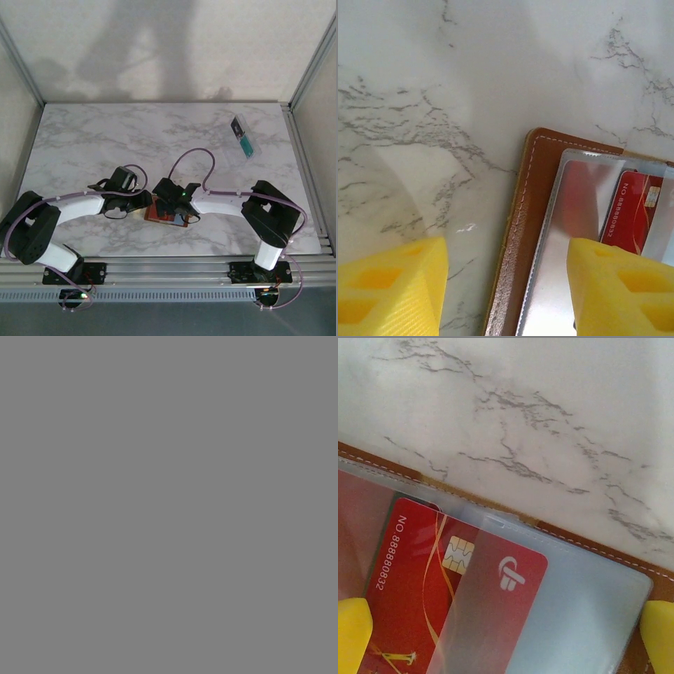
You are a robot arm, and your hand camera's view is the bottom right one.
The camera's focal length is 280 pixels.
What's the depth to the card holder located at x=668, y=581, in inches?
It's 3.8 in away.

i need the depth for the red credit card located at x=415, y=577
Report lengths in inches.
3.6 in.

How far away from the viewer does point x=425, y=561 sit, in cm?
9.1 cm from the camera.

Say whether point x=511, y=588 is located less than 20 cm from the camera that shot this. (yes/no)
yes

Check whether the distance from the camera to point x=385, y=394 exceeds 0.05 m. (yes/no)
yes

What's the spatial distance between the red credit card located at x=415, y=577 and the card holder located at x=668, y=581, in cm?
The distance is about 8.8 cm.

